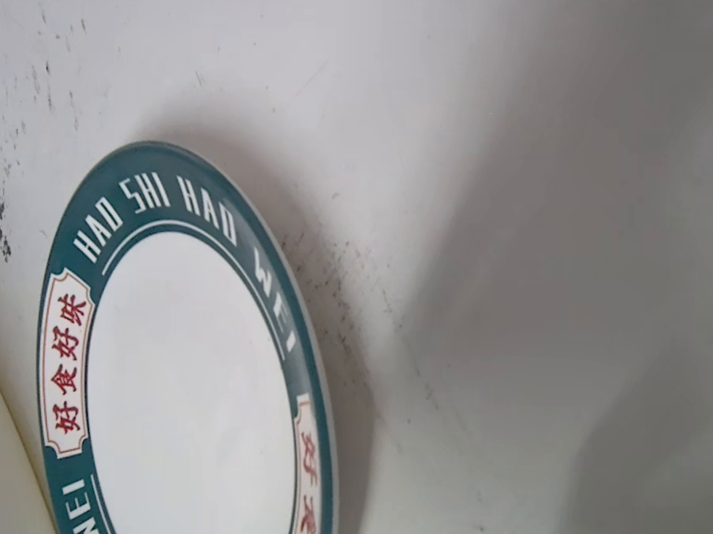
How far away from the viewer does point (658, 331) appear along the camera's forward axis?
93mm

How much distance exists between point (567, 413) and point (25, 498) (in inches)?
10.81

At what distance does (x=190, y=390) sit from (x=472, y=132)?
0.13 meters

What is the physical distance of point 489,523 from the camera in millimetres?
113

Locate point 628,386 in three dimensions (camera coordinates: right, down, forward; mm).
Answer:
(51, 21, 95)

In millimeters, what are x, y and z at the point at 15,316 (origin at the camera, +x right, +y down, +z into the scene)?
(-189, 28, 308)

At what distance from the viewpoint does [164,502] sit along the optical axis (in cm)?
20.1

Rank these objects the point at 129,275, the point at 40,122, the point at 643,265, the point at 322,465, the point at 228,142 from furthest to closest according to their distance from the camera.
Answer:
the point at 40,122
the point at 129,275
the point at 228,142
the point at 322,465
the point at 643,265

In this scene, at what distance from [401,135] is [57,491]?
209mm

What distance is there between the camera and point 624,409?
0.314 feet

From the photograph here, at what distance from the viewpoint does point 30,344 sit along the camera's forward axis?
0.29 metres

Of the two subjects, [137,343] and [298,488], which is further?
[137,343]

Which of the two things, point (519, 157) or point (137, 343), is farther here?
point (137, 343)

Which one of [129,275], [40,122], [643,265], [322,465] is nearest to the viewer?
[643,265]

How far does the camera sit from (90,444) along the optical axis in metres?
0.23

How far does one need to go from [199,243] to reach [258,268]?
0.04 m

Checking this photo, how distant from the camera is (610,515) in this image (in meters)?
0.10

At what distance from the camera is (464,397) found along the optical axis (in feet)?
0.39

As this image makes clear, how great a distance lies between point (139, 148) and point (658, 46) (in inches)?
5.78

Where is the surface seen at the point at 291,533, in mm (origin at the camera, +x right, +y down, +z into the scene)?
(-18, 71, 145)

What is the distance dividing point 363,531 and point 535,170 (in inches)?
3.77

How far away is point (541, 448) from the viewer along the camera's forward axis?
4.17 inches

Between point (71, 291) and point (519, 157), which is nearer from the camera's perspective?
point (519, 157)
